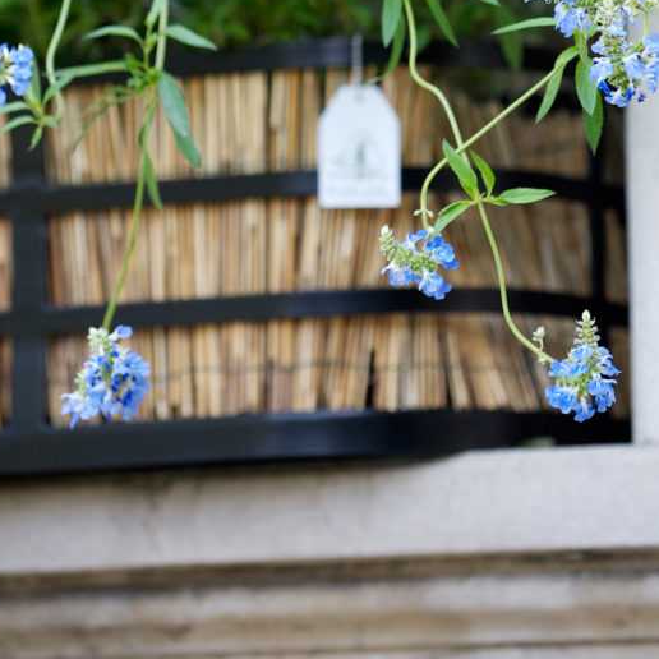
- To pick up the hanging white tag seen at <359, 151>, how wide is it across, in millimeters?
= 48
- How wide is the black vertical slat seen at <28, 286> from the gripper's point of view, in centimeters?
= 1.9
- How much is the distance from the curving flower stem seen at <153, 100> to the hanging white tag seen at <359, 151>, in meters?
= 0.160
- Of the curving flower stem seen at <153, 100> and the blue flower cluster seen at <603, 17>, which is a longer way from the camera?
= curving flower stem
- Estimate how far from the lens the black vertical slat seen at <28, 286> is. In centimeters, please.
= 164.4
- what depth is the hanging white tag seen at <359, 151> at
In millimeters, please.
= 1611
